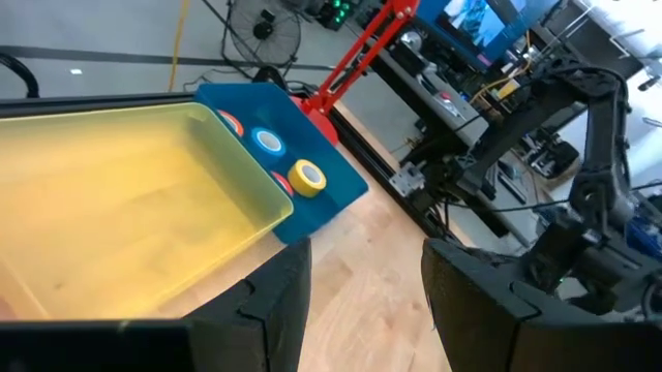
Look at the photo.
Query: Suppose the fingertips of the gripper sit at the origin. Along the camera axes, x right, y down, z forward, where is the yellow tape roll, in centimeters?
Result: (-5.3, -3.5, 42.3)
